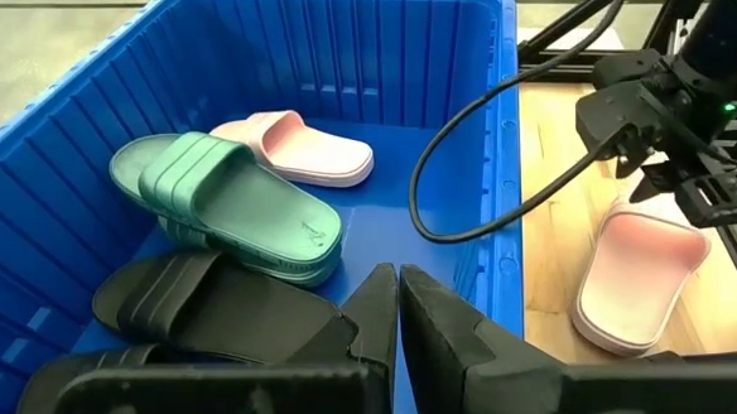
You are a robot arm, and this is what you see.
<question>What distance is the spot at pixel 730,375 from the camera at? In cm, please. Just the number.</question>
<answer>3.5</answer>
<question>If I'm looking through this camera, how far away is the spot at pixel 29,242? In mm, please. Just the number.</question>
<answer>367</answer>
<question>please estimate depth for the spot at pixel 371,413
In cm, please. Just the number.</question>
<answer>3.6</answer>
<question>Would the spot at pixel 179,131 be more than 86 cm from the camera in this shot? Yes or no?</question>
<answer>No</answer>
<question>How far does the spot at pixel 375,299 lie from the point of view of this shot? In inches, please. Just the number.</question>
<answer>3.2</answer>
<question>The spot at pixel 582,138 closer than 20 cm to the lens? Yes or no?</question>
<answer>No</answer>
